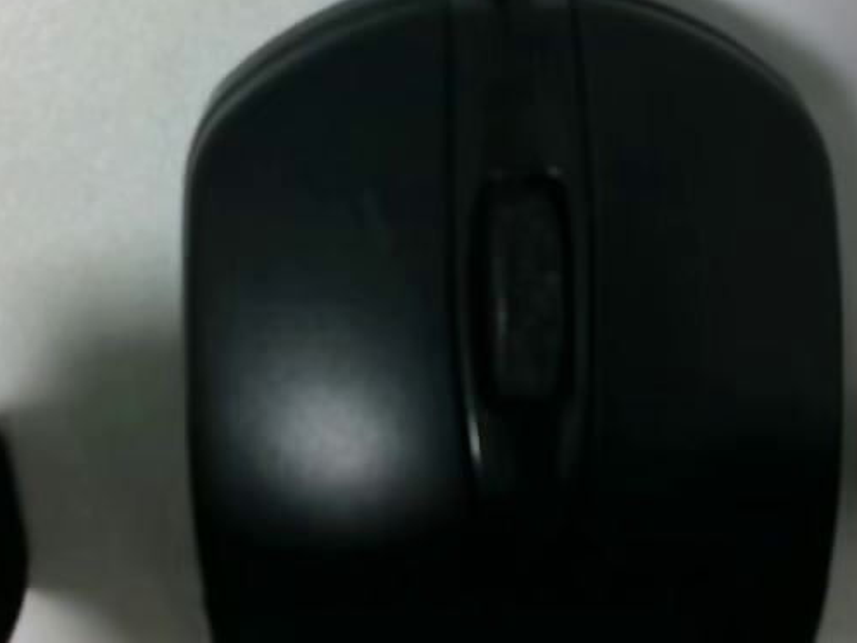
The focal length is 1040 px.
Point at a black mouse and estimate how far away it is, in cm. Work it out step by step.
Pixel: (514, 314)
Endpoints: (187, 229), (835, 229)
Size in pixels = 835 - 187 = 648 px
Actual size ≈ 5.9 cm
Depth = focal length * actual size / size in pixels = 1040 * 5.9 / 648 = 9.5 cm
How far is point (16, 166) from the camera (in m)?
0.11
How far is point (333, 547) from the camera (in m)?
0.09
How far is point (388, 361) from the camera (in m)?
0.09
